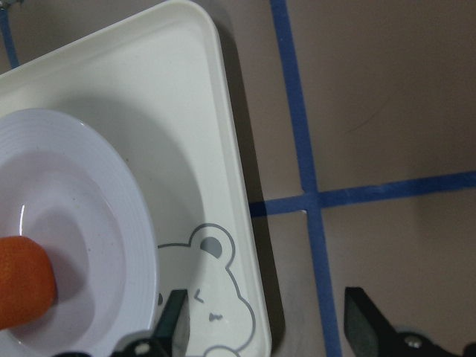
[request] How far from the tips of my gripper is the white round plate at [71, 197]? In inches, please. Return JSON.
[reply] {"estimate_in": 7.1}
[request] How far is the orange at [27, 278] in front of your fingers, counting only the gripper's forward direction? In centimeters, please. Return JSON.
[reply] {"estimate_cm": 9.3}
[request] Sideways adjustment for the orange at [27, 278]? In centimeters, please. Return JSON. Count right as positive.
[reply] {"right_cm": -17.0}
